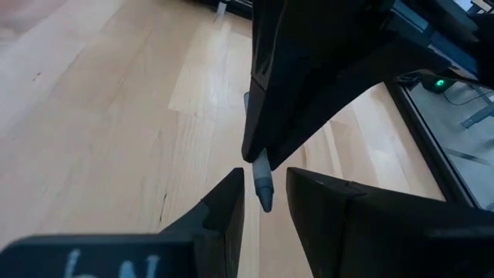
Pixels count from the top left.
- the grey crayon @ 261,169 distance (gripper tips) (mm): 7
